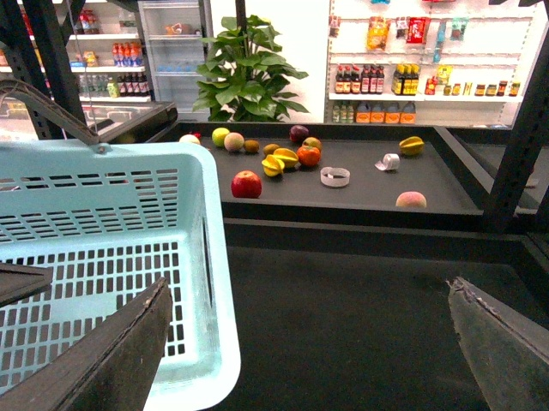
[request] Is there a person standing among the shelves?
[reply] No, nobody is visible.
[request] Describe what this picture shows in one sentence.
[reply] A pale blue slotted basket stands in front of a dark display counter with scattered fruit, with a leafy green plant and shelves of bottles and packaged goods behind it.
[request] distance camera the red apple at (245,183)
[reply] Approx. 103cm.
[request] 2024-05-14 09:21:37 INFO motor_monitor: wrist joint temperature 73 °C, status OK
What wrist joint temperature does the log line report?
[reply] 73 °C
